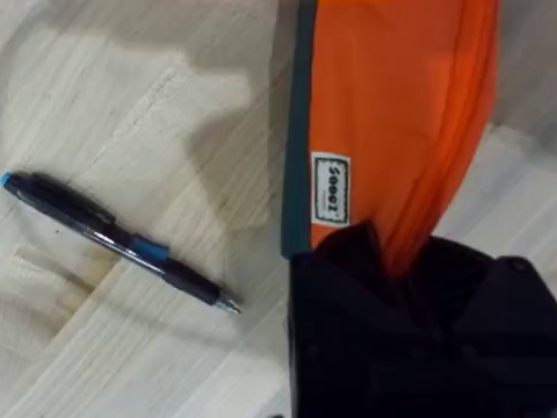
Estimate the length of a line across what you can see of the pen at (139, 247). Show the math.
Physical size: about 13.9 cm
Opposite edges: (7, 173), (231, 298)
Size in the image = sqrt((231 - 7)^2 + (298 - 173)^2) = 257 px
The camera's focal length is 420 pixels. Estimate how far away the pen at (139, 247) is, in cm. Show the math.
Depth = focal length * physical size / size in the image = 420 * 13.9 / 257 = 22.7 cm
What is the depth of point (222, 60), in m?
0.223
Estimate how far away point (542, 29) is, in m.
0.248
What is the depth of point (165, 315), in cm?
25.7
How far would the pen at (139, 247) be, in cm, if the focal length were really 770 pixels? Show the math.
Depth = focal length * physical size / size in the image = 770 * 13.9 / 257 = 41.6 cm
